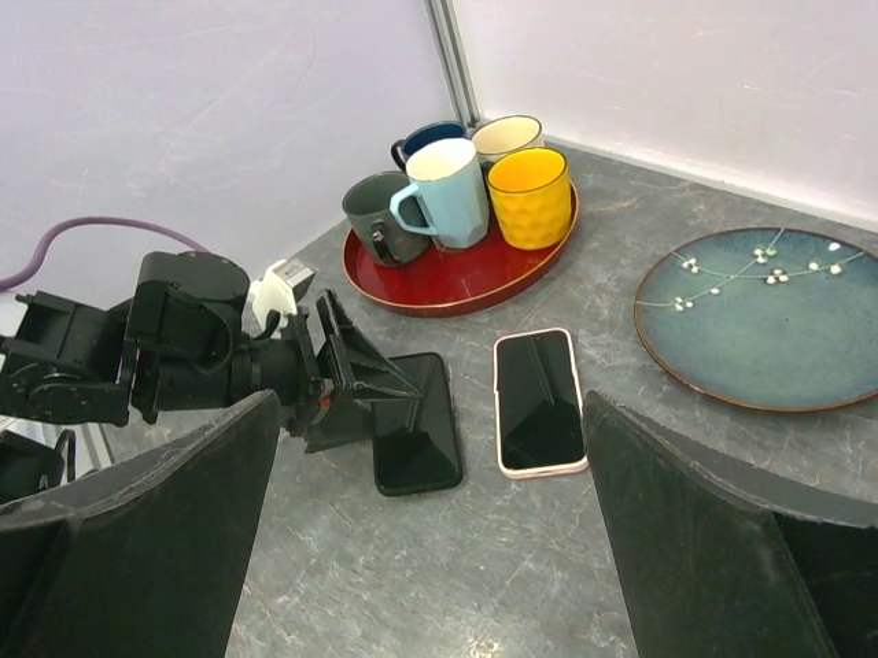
From the camera's view, the teal plate seen at x=760, y=315 is located, with respect to the hand, on the right.
For the phone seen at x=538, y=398 to get to the teal plate seen at x=760, y=315, it must be dragged across the image to the right.
